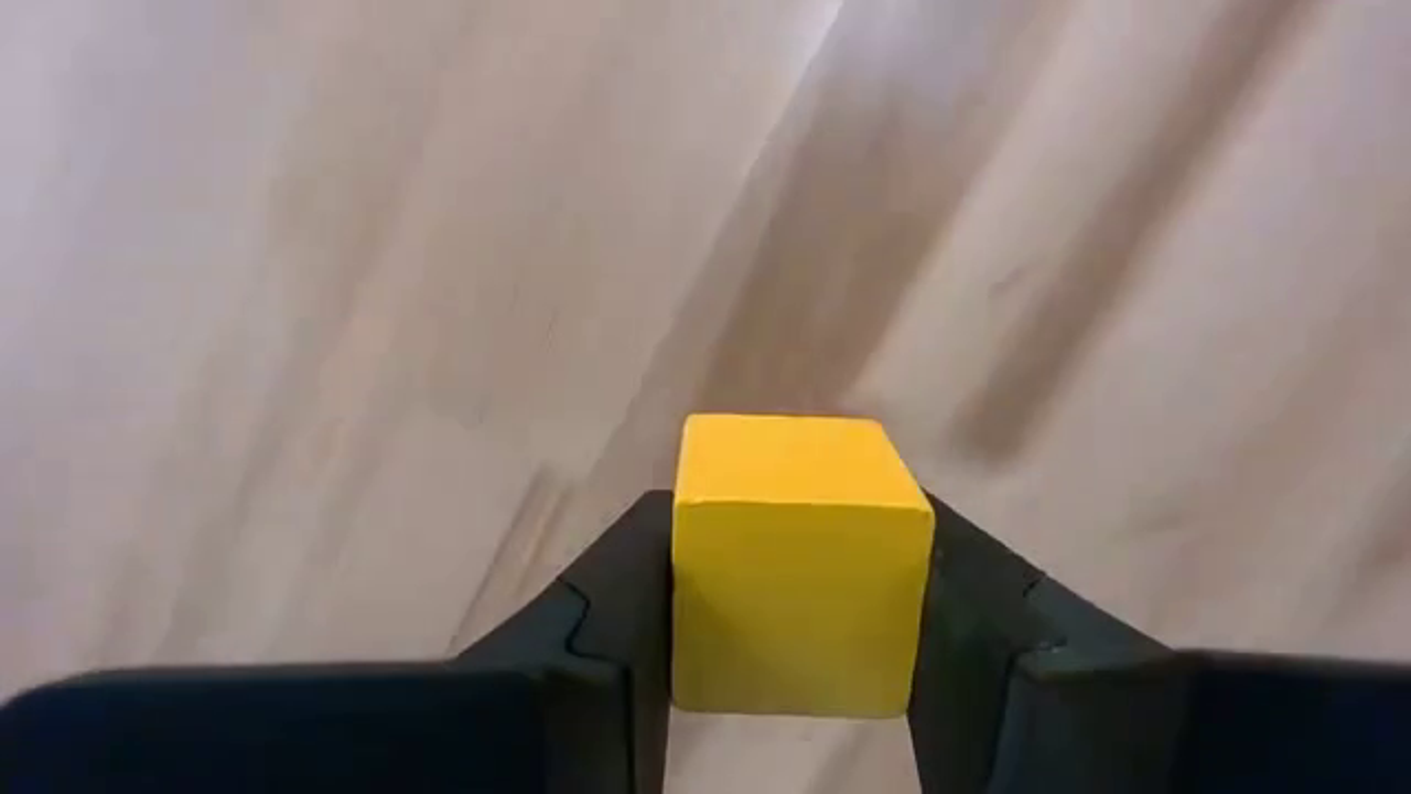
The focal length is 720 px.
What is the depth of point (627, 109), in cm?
14.4
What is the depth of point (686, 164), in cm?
14.7
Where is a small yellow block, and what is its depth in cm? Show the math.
Location: (801, 514)
Endpoints: (674, 563), (927, 569)
Size in pixels = sqrt((927 - 674)^2 + (569 - 563)^2) = 253 px
Actual size ≈ 2.9 cm
Depth = focal length * actual size / size in pixels = 720 * 2.9 / 253 = 8.3 cm
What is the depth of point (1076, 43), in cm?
14.3
